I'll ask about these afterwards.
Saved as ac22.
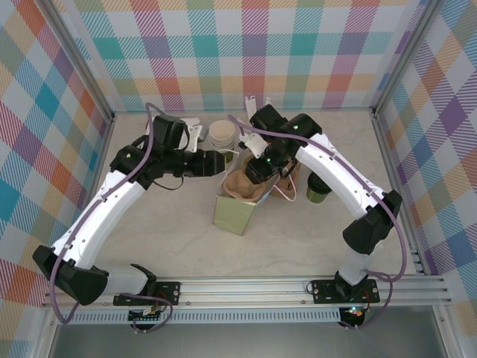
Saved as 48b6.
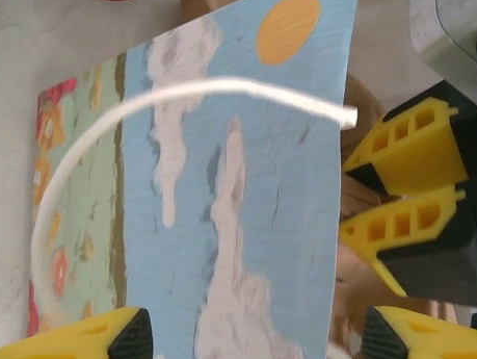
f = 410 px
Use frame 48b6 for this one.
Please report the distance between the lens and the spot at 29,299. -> About 0.320m from the camera.
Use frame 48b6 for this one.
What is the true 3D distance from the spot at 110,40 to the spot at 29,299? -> roughly 0.240m
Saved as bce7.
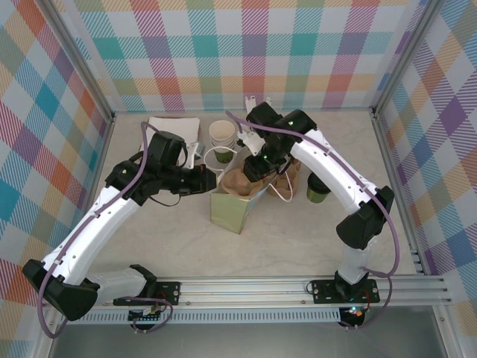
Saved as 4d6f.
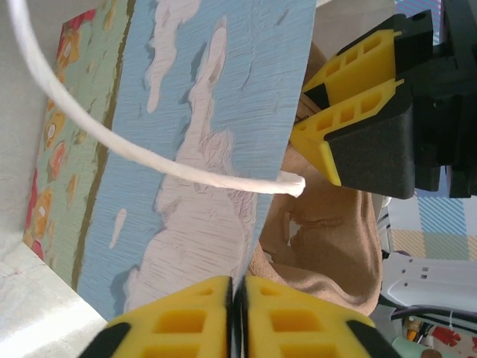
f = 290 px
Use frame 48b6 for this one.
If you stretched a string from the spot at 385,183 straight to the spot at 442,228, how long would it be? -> Straight line: 0.060m.
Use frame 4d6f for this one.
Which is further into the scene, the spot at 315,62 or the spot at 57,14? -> The spot at 57,14 sits farther back.
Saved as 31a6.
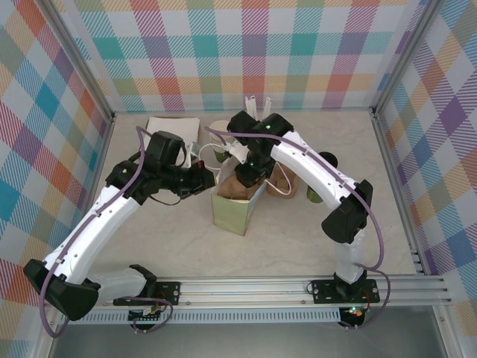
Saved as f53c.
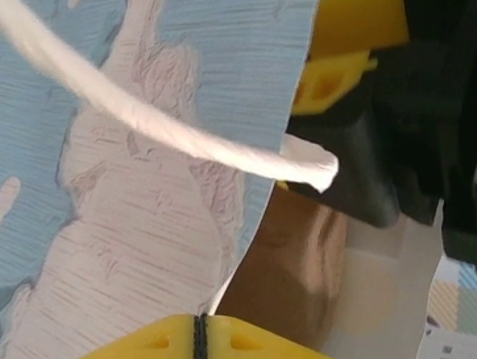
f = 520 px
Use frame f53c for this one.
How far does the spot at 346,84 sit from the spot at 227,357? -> Approximately 0.087m.
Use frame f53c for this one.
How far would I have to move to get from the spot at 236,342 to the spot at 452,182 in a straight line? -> Estimated: 0.077m.
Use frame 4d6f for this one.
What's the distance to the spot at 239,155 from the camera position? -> It's roughly 0.109m from the lens.
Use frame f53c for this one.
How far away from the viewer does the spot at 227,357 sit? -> Its depth is about 0.075m.
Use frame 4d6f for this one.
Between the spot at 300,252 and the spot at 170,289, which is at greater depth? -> That would be the spot at 300,252.
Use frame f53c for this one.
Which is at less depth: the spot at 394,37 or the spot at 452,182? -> the spot at 452,182
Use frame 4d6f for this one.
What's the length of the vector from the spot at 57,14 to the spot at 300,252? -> Looks like 0.333m.
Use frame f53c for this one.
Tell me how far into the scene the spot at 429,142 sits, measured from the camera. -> Its depth is about 0.127m.
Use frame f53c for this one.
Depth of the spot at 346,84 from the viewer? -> I'd estimate 0.139m.
